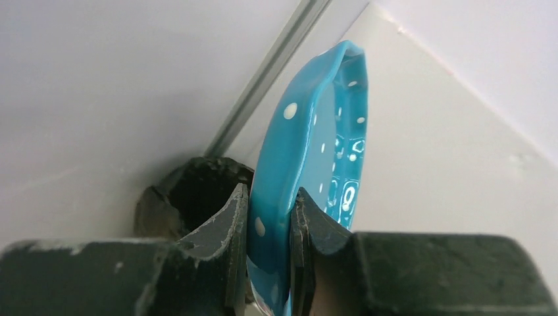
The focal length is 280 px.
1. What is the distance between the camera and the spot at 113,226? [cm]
Somewhere near 47.6 cm.
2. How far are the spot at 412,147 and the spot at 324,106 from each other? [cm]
My estimate is 30.1 cm.
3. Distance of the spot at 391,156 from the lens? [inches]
Its depth is about 18.3 in.
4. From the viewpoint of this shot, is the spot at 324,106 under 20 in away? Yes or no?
yes
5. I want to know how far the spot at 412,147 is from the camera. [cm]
Estimated at 44.8 cm.
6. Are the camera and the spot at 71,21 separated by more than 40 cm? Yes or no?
no
